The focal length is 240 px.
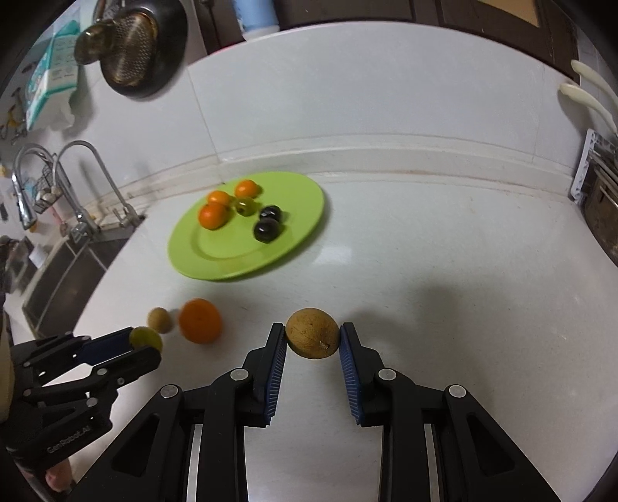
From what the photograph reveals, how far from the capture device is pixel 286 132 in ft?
1.101

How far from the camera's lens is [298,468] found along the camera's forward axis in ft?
0.387

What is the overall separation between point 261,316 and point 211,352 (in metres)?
0.057

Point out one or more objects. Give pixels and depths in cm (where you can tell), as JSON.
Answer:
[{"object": "strainer", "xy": [131, 50]}, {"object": "brown round fruit", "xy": [312, 333], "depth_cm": 10.3}]

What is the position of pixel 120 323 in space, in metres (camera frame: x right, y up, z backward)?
(-0.248, -0.074, -0.227)

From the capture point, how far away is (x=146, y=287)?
0.262 meters

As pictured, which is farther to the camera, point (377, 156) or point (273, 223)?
point (377, 156)

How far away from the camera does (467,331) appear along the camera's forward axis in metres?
0.162

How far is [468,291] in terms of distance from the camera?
18.6cm

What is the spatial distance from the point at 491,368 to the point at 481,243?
0.474 ft

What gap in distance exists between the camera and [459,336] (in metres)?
0.161

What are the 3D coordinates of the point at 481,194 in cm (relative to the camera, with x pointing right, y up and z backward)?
(25.2, 10.6, -28.0)

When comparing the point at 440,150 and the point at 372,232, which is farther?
the point at 440,150

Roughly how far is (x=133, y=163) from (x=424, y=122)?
1.966 feet

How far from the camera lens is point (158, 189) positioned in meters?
0.437

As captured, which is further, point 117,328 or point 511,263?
point 117,328

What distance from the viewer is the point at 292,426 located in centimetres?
14.0

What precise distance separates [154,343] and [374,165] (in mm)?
361
